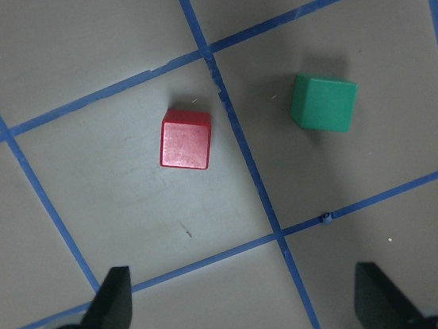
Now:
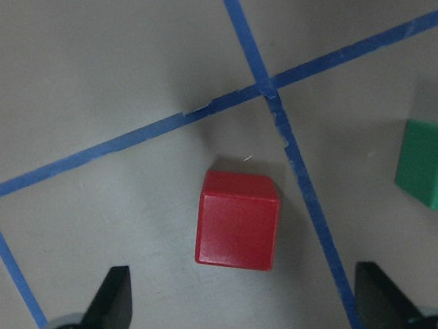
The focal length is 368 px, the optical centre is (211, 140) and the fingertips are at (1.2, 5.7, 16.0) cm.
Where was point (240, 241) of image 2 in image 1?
[188, 151]
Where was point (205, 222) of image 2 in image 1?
[165, 139]
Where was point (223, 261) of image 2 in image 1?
[177, 164]
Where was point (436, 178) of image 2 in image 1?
[303, 108]
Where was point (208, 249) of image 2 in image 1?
[167, 156]
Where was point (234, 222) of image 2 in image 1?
[184, 139]
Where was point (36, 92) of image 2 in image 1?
[48, 56]
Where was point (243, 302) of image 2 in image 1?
[193, 198]
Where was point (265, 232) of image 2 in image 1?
[204, 144]
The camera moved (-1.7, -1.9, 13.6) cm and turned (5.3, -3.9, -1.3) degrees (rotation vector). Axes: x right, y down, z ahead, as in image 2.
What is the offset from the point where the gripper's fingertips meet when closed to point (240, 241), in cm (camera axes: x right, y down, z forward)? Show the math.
Match in image 1: (188, 151)
Lens distortion: small
Corrected for the turn = (188, 151) rotated by (-5.3, 3.9, 1.3) degrees = (212, 185)
Shift in y = 185 − 241 = -56 px
Pixels from centre = 185 − 140 = 45 px
Depth = (focal length × move down − pixels from centre × move ahead) ÷ shift = (368 × (-1.9) − 45 × 13.6) ÷ (-56) = (-699.2 − 612) ÷ (-56) = -1311.2 ÷ (-56) = 23.4 cm
Right of the camera = (x − centre x) × depth ÷ focal length = (240 − 211) × 23.4 ÷ 368 = 1.8 cm
Down from the camera = (y − centre y) × depth ÷ focal length = (241 − 140) × 23.4 ÷ 368 = 6.4 cm
Offset = (right, down, depth) − fingertips = (1.8, 6.4, 23.4) − (1.2, 5.7, 16.0) = (0.6, 0.7, 7.4) cm
Would the fingertips close on that exact spot? no
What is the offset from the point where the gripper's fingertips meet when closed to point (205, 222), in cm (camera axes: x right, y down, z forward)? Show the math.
Match in image 1: (165, 139)
Lens distortion: small
Corrected for the turn = (165, 139) rotated by (-5.3, 3.9, 1.3) degrees = (190, 172)
Shift in y = 172 − 222 = -50 px
Pixels from centre = 172 − 140 = 32 px
Depth = (focal length × move down − pixels from centre × move ahead) ÷ shift = (368 × (-1.9) − 32 × 13.6) ÷ (-50) = (-699.2 − 435.2) ÷ (-50) = -1134.4 ÷ (-50) = 22.7 cm
Right of the camera = (x − centre x) × depth ÷ focal length = (205 − 211) × 22.7 ÷ 368 = -0.4 cm
Down from the camera = (y − centre y) × depth ÷ focal length = (222 − 140) × 22.7 ÷ 368 = 5.1 cm
Offset = (right, down, depth) − fingertips = (-0.4, 5.1, 22.7) − (1.2, 5.7, 16.0) = (-1.6, -0.6, 6.7) cm
Would the fingertips close on that exact spot? no
